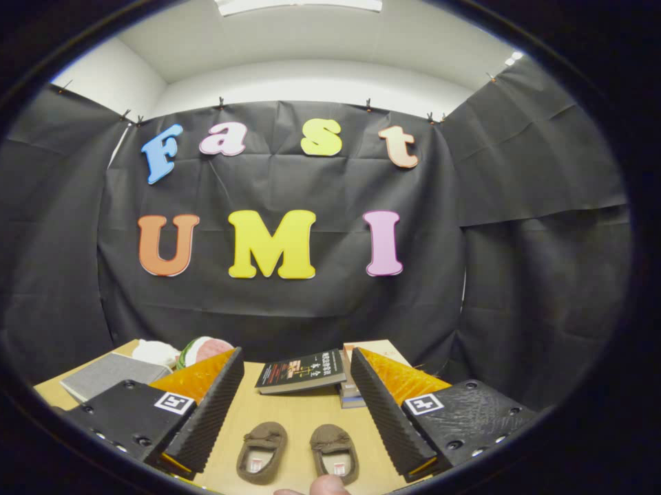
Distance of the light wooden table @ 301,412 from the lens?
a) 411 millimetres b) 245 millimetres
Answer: a
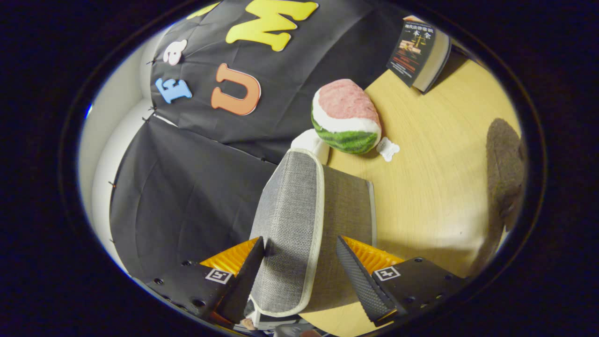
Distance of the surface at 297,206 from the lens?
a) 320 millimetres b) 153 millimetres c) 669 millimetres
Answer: b
